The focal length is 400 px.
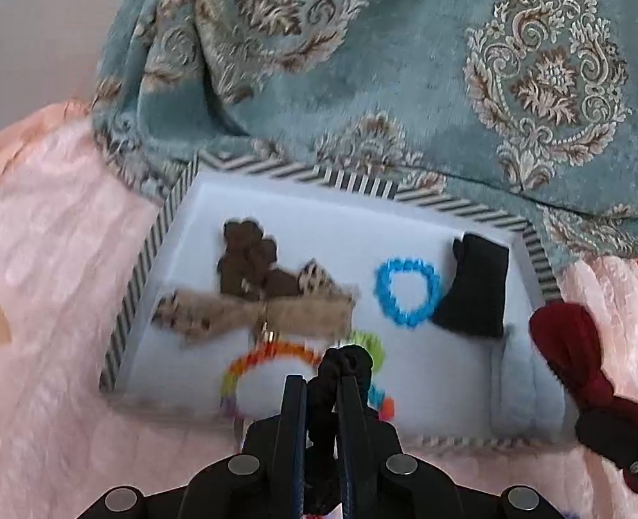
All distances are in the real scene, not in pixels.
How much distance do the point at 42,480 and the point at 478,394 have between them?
296 millimetres

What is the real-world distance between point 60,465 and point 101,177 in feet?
0.912

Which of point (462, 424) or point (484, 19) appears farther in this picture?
point (484, 19)

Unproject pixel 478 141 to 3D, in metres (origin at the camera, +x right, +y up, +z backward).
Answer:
(0.164, 0.125, -0.376)

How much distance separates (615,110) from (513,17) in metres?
0.165

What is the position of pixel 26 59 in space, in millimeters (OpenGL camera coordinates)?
(-389, 281, -375)

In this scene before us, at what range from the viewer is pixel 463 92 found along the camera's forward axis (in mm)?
359

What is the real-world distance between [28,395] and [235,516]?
0.686 feet

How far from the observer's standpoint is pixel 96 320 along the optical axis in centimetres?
23.6

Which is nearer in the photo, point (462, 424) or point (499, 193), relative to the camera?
point (462, 424)

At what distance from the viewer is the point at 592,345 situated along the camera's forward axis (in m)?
0.139

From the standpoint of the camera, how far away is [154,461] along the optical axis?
195mm

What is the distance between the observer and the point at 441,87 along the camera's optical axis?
36.0cm

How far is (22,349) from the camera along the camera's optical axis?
226mm

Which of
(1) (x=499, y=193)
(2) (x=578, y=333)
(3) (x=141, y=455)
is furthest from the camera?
(1) (x=499, y=193)

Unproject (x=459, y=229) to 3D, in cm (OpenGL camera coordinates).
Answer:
(13.8, 3.2, -37.6)

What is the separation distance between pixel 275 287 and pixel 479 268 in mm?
168

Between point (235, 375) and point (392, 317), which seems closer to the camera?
point (235, 375)

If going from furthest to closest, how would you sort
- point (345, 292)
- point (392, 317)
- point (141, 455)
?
1. point (392, 317)
2. point (345, 292)
3. point (141, 455)

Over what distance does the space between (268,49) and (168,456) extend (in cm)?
36.9

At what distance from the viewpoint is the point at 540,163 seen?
0.389m

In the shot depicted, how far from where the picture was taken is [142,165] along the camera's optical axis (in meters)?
0.345

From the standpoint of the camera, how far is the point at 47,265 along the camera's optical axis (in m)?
0.276
